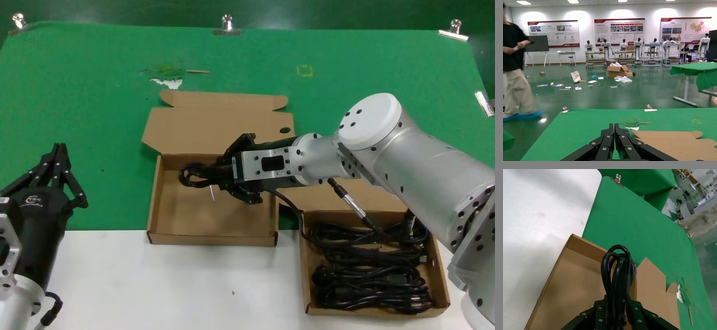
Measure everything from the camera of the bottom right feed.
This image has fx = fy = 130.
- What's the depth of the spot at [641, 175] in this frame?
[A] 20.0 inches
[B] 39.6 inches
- [B] 39.6 inches
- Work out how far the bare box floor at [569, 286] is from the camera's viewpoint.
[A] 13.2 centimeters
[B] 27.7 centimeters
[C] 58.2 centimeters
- [B] 27.7 centimeters
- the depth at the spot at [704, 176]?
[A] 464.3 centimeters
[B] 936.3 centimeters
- [A] 464.3 centimeters
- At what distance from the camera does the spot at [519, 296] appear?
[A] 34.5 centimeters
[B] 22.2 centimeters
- [B] 22.2 centimeters
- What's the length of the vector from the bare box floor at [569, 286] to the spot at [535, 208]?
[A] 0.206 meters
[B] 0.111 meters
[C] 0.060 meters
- [A] 0.206 meters
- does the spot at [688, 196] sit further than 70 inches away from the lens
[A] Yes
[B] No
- [A] Yes
